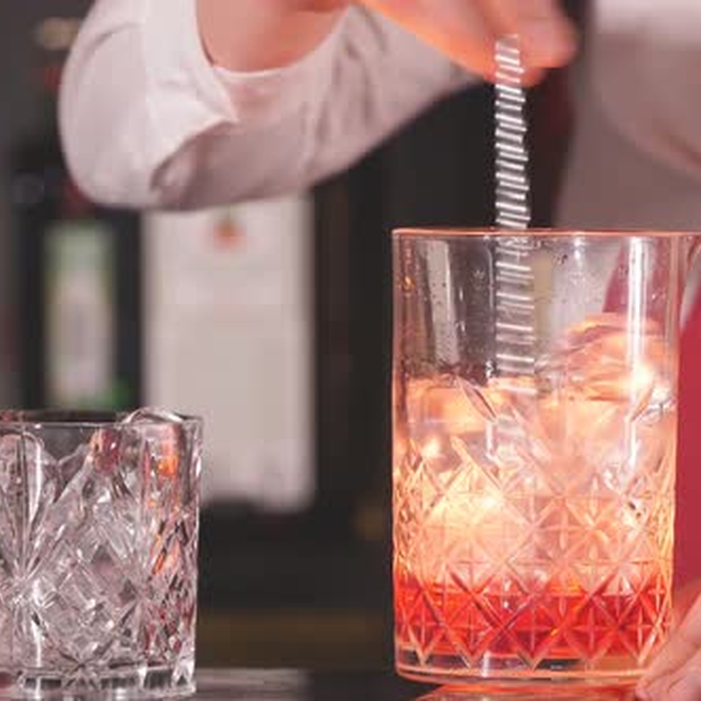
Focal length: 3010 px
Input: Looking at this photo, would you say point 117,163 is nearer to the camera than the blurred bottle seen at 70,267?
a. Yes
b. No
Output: a
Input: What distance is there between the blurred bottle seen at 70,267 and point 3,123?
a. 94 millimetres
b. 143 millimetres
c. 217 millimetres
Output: b
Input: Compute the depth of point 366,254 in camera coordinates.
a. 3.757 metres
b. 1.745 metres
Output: b
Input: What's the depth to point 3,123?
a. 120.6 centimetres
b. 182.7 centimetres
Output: b
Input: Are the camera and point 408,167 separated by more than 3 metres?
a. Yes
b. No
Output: b
